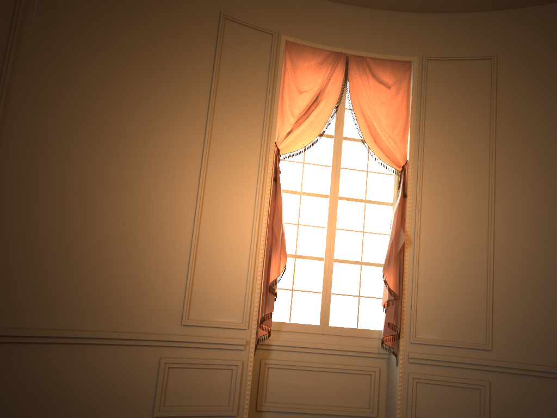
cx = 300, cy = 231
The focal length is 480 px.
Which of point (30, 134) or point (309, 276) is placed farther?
point (309, 276)

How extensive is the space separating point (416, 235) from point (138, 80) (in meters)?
2.77

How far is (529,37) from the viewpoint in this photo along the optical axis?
15.2 feet

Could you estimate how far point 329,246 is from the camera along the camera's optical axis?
466 cm

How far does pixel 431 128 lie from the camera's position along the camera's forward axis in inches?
185

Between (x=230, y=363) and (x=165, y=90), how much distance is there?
236 centimetres

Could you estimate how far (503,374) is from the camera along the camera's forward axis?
13.7 feet

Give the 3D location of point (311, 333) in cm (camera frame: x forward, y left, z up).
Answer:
(451, -10, -95)

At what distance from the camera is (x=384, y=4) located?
484cm

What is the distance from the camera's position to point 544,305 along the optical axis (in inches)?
164

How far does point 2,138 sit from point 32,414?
1831 mm

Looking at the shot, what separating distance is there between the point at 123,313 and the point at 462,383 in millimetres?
2907

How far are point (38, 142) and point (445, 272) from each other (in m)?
3.46

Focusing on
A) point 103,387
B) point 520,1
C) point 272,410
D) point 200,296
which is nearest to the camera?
point 103,387

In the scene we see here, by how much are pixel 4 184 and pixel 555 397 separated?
445 centimetres

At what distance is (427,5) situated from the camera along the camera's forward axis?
4801mm

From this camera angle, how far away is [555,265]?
4.17m

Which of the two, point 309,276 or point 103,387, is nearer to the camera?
point 103,387

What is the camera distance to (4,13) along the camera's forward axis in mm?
3162

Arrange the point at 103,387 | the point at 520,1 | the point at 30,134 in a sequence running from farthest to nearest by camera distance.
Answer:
the point at 520,1 > the point at 103,387 > the point at 30,134

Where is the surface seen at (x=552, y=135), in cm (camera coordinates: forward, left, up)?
(439, -229, 87)

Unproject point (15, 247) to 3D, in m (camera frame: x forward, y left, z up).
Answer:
(3.18, 1.88, -0.11)

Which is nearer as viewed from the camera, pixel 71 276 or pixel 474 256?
pixel 71 276
